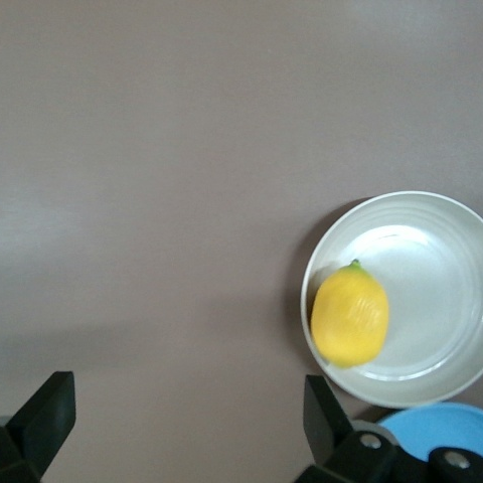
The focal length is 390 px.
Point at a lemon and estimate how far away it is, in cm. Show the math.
Location: (349, 317)
Endpoints: (318, 349), (383, 287)
Size in the image = √((383 − 318)² + (349 − 287)²) = 90 px
True size ≈ 7.4 cm
Distance from the camera = focal length × true size ÷ size in the image = 390 × 7.4 ÷ 90 = 32.1 cm
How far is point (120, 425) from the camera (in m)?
0.365
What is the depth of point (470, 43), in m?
0.362
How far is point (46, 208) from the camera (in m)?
0.353
